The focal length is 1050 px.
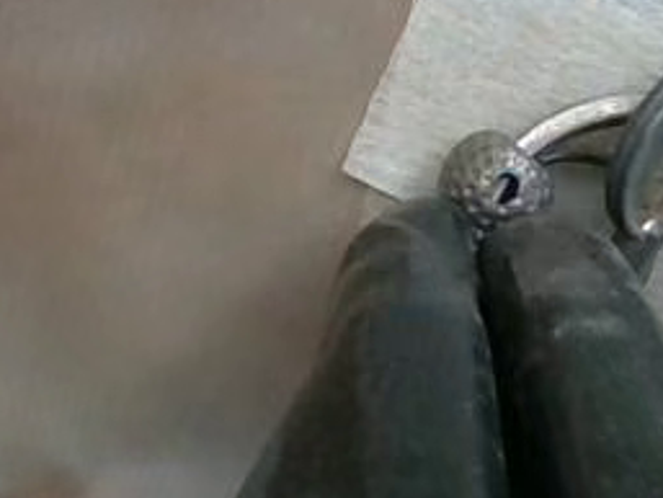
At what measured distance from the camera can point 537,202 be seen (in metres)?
0.110

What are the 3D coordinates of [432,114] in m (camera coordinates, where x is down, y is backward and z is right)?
(-0.013, -0.104, 0.010)

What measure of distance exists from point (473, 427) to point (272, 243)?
0.043 metres

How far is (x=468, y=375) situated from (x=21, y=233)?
0.173ft

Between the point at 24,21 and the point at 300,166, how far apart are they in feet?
0.093

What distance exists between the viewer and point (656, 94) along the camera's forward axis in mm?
102

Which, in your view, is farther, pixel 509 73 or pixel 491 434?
pixel 509 73

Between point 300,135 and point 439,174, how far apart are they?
0.016 m

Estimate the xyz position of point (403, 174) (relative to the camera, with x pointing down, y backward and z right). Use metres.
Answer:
(-0.008, -0.107, 0.007)

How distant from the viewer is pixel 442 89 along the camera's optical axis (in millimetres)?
103

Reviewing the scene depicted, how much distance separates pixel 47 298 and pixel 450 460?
6.3cm

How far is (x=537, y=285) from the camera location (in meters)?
0.095

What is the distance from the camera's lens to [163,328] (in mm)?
113

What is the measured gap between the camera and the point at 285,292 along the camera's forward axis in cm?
11.0

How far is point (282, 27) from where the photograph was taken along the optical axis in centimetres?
9.8

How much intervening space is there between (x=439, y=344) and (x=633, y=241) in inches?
1.62

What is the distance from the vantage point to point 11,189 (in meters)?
0.107

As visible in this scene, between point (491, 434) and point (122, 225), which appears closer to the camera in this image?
point (491, 434)

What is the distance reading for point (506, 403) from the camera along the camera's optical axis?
0.270 ft

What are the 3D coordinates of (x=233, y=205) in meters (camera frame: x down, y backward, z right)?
(-0.004, -0.106, -0.010)
